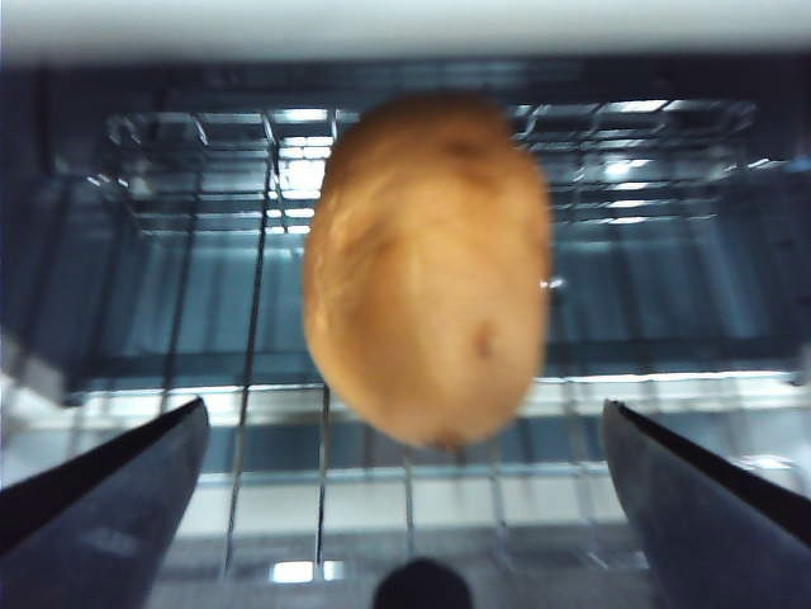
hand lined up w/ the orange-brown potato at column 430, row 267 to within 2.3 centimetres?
no

